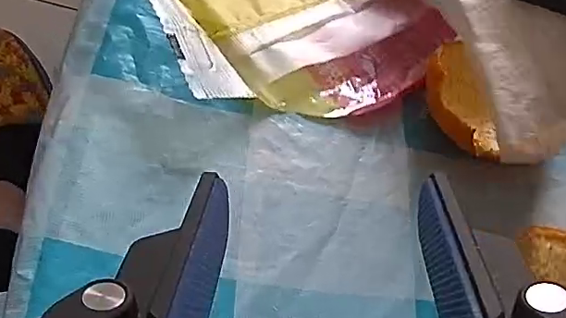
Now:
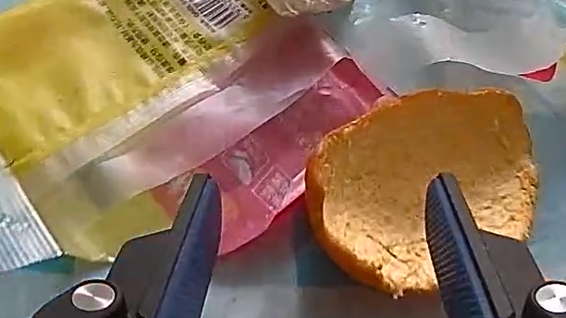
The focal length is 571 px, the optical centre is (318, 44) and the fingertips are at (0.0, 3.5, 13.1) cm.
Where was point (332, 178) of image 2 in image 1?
[450, 66]
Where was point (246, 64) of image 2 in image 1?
[370, 1]
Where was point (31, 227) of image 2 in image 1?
[231, 76]
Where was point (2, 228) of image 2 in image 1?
[212, 71]
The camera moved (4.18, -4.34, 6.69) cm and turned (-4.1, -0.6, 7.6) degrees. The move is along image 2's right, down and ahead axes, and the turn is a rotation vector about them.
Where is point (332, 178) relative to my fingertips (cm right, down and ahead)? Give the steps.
Match in image 1: (450, 66)
Lens distortion: small
Corrected for the turn = (450, 66) rotated by (4.1, 0.6, -7.6) degrees = (455, 7)
Disparity in y = 7 - 178 = -171 px
Pixels from centre = 7 - 44 = -37 px
Depth = (focal length * move down - pixels from centre * move ahead) / disparity = (571 * (-4.34) - (-37) * 6.69) / (-171) = (-2478.14 - (-247.53)) / (-171) = -2230.61 / (-171) = 13.0 cm
Right of the camera = (x - centre x) * depth / focal length = (332 - 318) * 13.0 / 571 = 0.3 cm
Down from the camera = (y - centre y) * depth / focal length = (178 - 44) * 13.0 / 571 = 3.1 cm
Offset = (right, down, depth) - fingertips = (0.3, 3.1, 13.0) - (0.0, 3.5, 13.1) = (0.3, -0.4, -0.1) cm
Between the fingers? yes
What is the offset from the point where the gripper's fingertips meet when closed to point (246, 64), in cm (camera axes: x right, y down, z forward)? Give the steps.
Match in image 1: (370, 1)
Lens distortion: small
Corrected for the turn = (370, 1) rotated by (4.1, 0.6, -7.6) degrees = (368, -47)
Disparity in x = 368 - 246 = 122 px
Pixels from centre = 368 - 318 = 50 px
Depth = (focal length * move right - pixels from centre * move ahead) / disparity = (571 * 4.18 - 50 * 6.69) / 122 = (2386.78 - 334.5) / 122 = 2052.28 / 122 = 16.8 cm
Right of the camera = (x - centre x) * depth / focal length = (246 - 318) * 16.8 / 571 = -2.1 cm
Down from the camera = (y - centre y) * depth / focal length = (64 - 44) * 16.8 / 571 = 0.6 cm
Offset = (right, down, depth) - fingertips = (-2.1, 0.6, 16.8) - (0.0, 3.5, 13.1) = (-2.1, -2.9, 3.7) cm
Between the fingers? no
